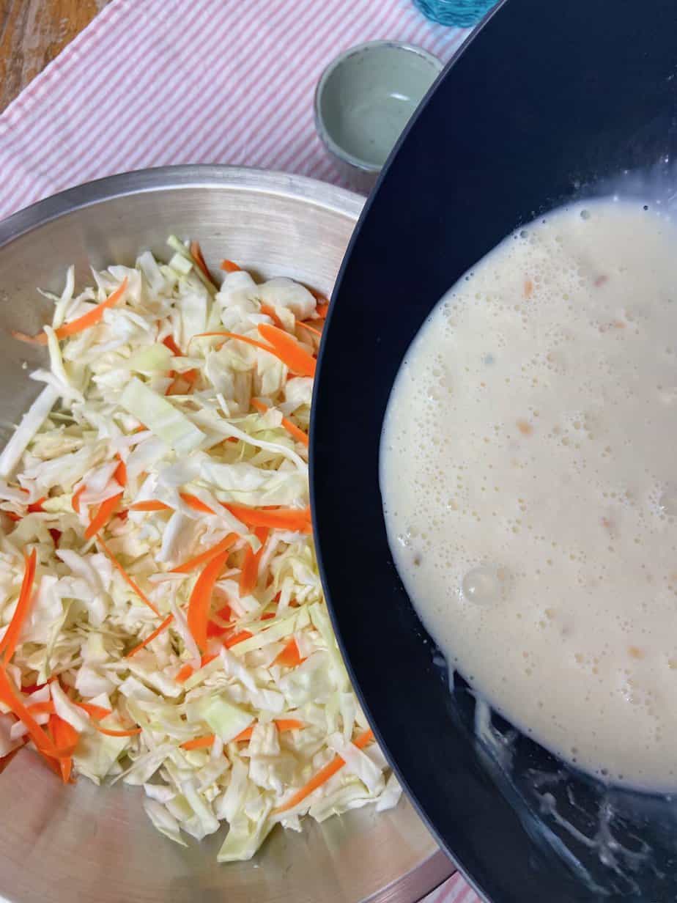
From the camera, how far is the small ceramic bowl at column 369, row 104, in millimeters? That's 658 mm.
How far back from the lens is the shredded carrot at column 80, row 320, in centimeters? Approximately 60.5 cm.
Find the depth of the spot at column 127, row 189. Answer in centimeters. I'd estimate 57.9 cm.
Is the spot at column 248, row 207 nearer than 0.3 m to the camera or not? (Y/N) N
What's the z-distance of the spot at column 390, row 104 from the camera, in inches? Maybe 25.9 in.
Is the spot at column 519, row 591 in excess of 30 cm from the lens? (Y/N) Y
